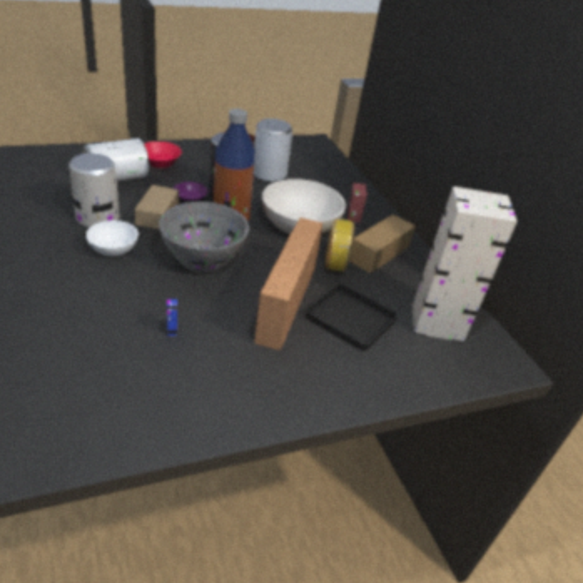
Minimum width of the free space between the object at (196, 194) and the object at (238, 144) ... 49 mm
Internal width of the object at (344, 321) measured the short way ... 97 mm
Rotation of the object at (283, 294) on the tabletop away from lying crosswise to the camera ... 75 degrees
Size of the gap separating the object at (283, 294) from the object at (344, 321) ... 16 mm
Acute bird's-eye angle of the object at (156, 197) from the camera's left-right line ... 82 degrees
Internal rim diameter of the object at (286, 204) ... 145 mm
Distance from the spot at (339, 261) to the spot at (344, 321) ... 114 mm
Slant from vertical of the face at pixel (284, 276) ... 90 degrees
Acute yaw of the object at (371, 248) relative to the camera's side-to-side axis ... 49 degrees
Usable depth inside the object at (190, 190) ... 12 mm
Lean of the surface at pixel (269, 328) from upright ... 0 degrees
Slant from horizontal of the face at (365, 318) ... 0 degrees
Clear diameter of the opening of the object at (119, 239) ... 77 mm
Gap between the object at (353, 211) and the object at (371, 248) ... 61 mm
